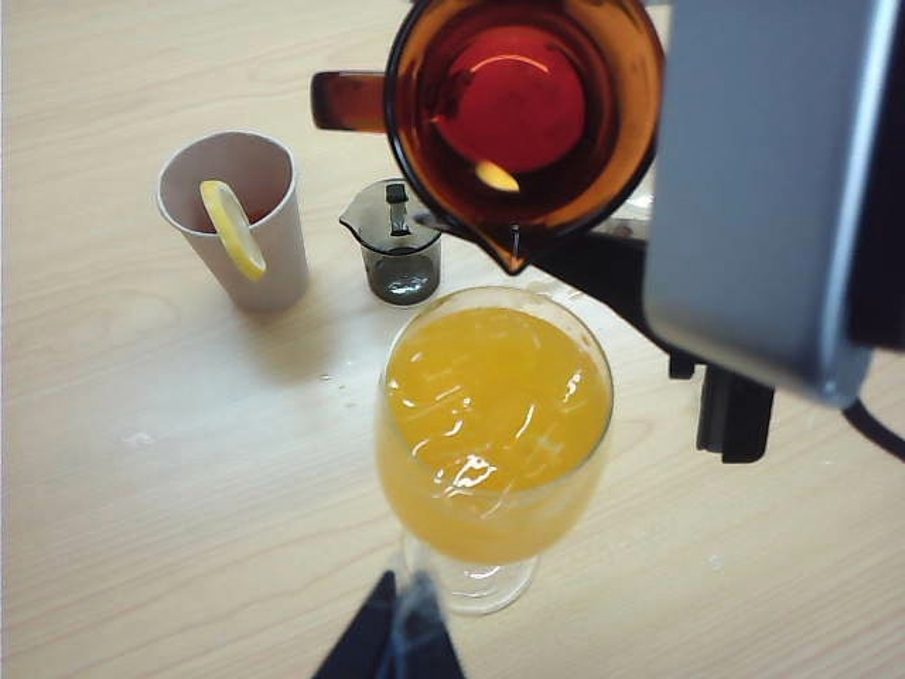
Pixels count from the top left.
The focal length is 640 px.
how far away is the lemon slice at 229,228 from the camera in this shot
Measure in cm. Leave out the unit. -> 30.5
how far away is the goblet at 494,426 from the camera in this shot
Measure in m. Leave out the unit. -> 0.168
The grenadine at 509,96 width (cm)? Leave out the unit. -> 3.4
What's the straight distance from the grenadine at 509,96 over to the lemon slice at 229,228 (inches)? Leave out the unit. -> 7.6
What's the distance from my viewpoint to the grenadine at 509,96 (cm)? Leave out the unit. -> 15.5
